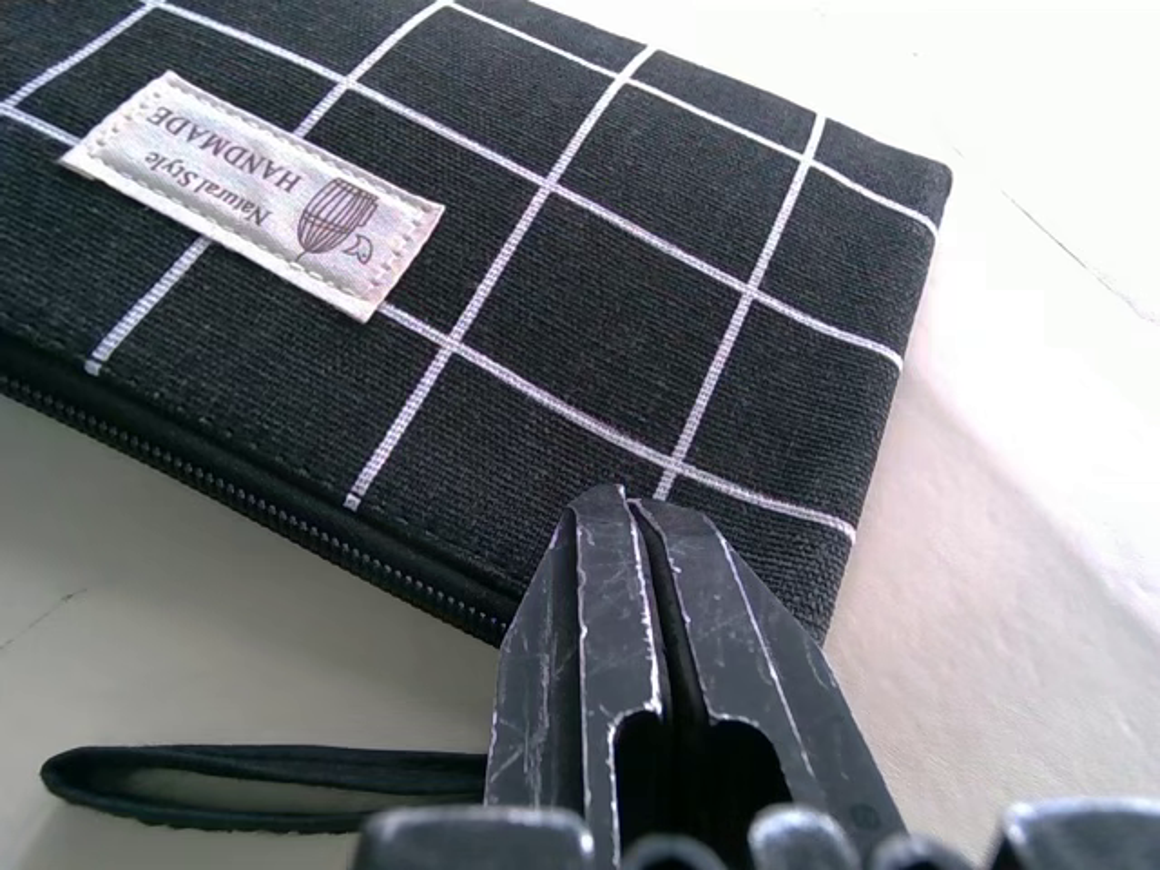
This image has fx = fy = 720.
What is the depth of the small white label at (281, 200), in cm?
12.2
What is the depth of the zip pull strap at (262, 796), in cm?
9.2
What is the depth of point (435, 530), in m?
0.09
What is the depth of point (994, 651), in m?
0.12
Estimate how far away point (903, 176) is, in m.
0.16
